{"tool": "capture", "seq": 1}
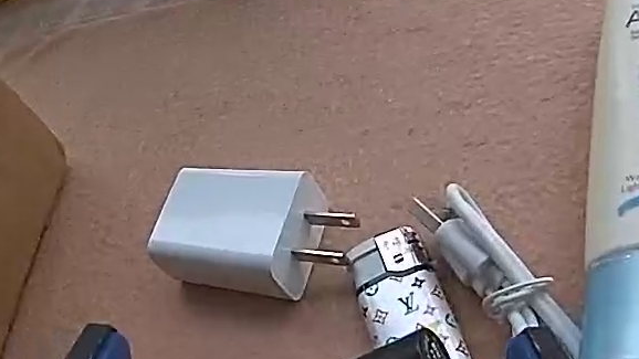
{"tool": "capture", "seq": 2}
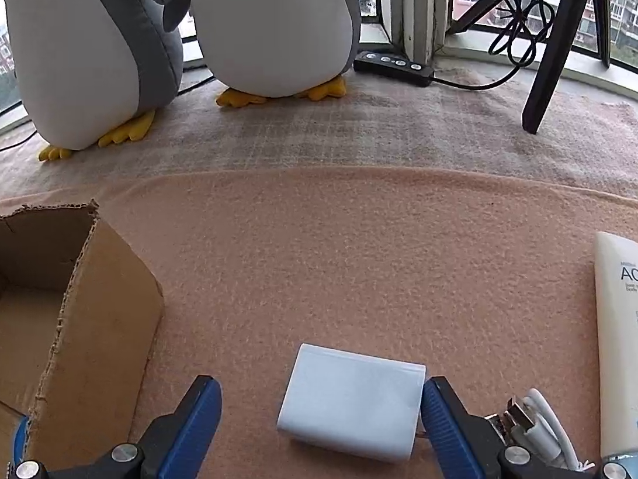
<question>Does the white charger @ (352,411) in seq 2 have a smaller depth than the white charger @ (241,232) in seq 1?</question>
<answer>yes</answer>
